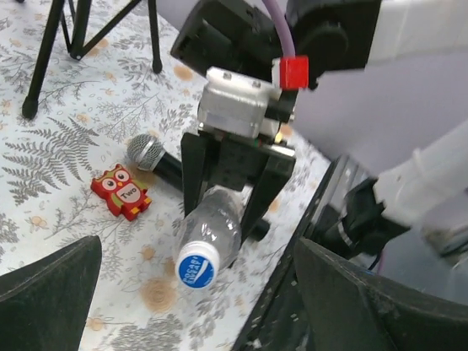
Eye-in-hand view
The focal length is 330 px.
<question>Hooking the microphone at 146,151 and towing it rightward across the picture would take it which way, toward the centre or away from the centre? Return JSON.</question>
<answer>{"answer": "toward the centre"}</answer>
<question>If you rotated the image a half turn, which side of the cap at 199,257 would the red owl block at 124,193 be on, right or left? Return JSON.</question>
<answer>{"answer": "right"}</answer>
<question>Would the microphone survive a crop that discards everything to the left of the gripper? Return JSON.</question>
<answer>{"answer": "no"}</answer>
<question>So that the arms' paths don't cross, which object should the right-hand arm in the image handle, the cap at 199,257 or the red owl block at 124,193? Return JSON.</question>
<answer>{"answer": "the cap"}</answer>
